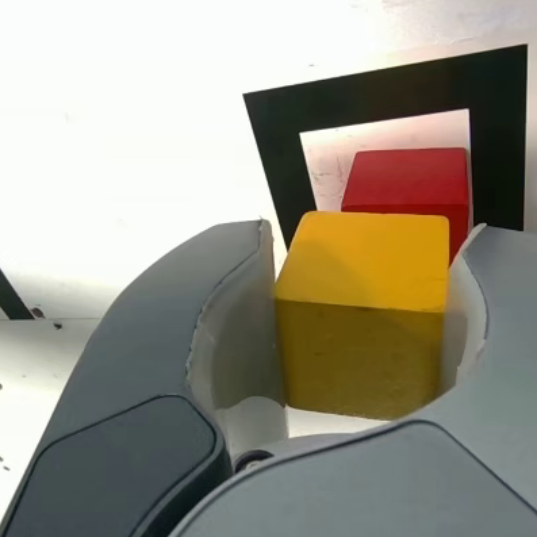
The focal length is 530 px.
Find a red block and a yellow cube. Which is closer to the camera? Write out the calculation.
Red block: at (418, 180), depth ≈ 17.5 cm
Yellow cube: at (361, 376), depth ≈ 11.7 cm
Depths: 11.7 < 17.5
Closer: yellow cube
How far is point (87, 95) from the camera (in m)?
0.214
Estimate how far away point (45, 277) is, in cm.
29.1
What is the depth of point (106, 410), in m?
0.074
